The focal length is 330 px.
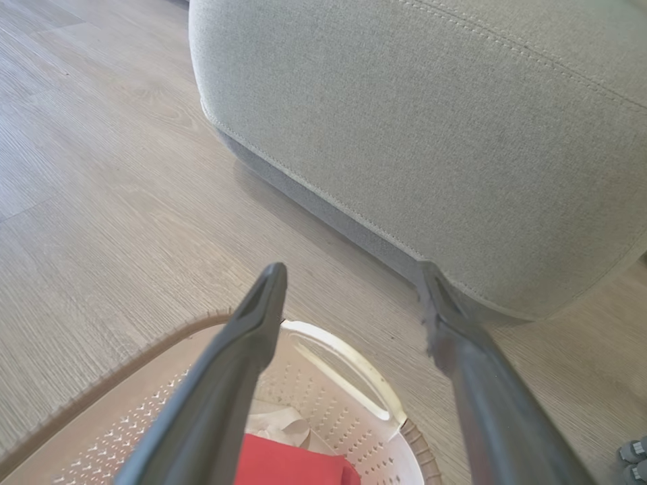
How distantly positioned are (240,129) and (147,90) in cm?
42.3

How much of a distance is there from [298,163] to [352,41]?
0.16 meters

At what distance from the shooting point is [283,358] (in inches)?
11.18

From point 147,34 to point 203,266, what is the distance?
796mm

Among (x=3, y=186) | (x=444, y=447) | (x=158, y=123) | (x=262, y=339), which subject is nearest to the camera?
(x=262, y=339)

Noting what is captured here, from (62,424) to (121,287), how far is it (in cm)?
25.2

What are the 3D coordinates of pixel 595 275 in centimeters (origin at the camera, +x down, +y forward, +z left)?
(3.0, 26.7, -24.1)

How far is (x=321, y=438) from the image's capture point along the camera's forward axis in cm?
32.5

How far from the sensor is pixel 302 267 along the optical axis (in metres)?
0.48

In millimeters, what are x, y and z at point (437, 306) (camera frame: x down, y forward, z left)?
(16, 82, -29)

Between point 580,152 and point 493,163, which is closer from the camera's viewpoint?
point 580,152

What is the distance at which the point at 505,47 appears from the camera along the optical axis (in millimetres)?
220

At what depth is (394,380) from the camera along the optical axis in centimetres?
39.3

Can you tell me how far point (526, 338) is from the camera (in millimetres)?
447

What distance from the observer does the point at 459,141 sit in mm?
259

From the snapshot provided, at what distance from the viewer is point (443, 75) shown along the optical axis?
0.809 feet

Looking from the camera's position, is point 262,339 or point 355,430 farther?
point 355,430

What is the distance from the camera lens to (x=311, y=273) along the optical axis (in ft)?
1.57

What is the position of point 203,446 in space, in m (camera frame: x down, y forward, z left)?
(0.035, 0.059, 0.020)

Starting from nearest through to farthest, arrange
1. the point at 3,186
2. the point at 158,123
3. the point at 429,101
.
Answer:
the point at 429,101 → the point at 3,186 → the point at 158,123

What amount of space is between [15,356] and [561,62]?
576 mm

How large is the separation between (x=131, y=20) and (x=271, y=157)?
87.1cm
